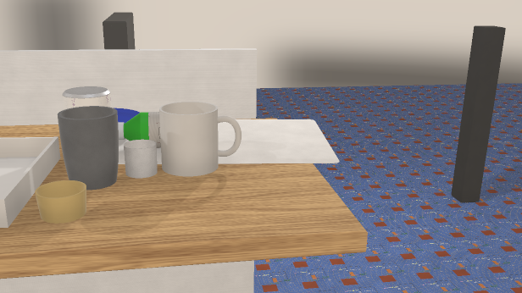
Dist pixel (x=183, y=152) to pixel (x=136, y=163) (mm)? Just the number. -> 71
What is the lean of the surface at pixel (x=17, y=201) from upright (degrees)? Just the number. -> 0
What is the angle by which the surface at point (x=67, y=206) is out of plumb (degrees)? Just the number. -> 5
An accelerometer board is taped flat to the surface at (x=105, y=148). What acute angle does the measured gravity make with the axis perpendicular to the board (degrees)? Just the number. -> 87
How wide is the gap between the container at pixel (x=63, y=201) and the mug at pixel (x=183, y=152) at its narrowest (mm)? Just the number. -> 154
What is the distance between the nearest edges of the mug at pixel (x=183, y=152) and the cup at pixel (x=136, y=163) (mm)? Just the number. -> 9
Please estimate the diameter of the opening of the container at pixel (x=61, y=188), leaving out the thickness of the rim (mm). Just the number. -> 56
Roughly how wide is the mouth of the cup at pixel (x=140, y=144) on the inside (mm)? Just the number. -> 46
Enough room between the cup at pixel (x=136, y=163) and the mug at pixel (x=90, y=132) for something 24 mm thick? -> No.
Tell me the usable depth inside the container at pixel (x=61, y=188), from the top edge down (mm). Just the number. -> 29
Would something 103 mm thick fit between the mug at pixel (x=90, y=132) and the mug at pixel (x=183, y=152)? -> No.
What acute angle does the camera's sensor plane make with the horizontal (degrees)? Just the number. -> 72
